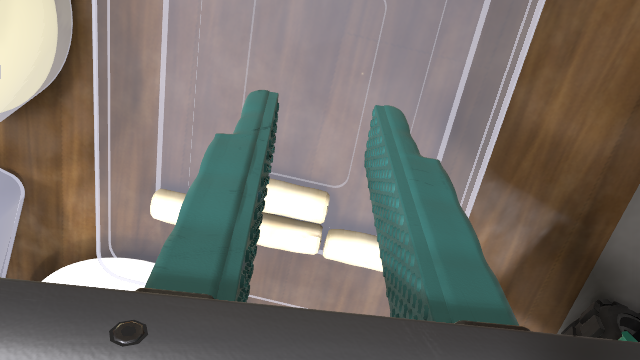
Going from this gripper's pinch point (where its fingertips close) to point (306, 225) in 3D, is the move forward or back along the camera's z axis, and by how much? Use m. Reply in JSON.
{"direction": "forward", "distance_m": 0.256}

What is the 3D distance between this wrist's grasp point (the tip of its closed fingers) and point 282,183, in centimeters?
24.6

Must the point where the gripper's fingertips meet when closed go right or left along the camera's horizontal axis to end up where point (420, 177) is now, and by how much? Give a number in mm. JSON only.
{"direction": "right", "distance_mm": 26}

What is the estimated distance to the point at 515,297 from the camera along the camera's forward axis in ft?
1.593

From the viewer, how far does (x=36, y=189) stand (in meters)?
0.507

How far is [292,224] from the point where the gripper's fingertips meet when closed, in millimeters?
262

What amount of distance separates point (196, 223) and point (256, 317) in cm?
4.4

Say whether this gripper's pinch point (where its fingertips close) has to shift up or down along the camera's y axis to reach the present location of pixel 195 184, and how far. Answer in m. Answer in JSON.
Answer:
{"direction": "down", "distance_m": 0.021}

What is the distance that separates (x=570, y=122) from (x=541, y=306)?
0.173 meters

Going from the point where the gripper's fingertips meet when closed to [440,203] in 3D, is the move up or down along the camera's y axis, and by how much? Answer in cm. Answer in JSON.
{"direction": "down", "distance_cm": 2.6}

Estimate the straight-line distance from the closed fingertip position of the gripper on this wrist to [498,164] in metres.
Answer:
0.266

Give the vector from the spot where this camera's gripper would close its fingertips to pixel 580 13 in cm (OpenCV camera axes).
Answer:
(17.8, -9.5, 16.9)

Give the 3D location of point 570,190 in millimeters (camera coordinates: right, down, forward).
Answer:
(199, 8, 434)

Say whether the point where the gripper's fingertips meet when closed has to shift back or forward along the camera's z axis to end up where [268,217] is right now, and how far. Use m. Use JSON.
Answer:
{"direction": "forward", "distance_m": 0.258}

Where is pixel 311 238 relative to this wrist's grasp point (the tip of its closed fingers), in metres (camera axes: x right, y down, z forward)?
(-0.008, 0.069, 0.251)

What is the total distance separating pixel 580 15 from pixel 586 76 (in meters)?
0.044

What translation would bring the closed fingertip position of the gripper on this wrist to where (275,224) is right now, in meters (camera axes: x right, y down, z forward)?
(-0.038, 0.057, 0.253)

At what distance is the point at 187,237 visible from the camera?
11.0 cm

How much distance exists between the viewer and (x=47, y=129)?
0.477m

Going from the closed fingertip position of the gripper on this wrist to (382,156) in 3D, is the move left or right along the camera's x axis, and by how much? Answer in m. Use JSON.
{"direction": "right", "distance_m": 0.019}
